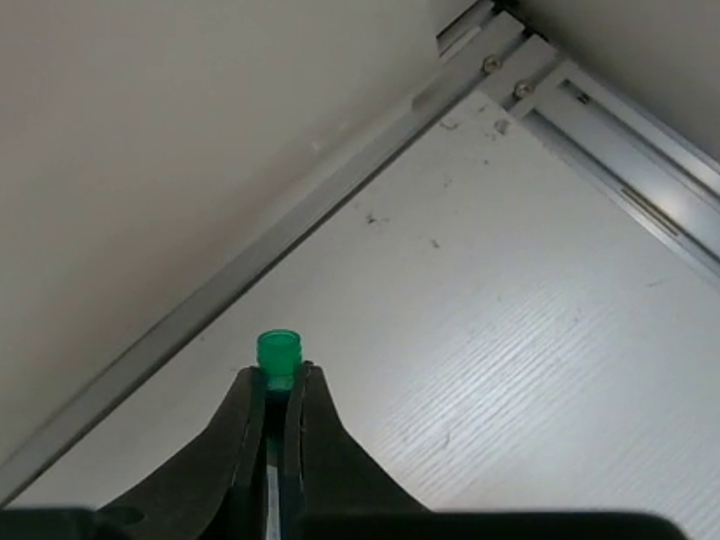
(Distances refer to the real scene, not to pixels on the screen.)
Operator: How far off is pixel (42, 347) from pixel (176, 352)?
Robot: 89 millimetres
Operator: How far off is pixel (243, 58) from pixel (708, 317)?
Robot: 289 millimetres
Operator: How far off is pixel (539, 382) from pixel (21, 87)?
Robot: 305 millimetres
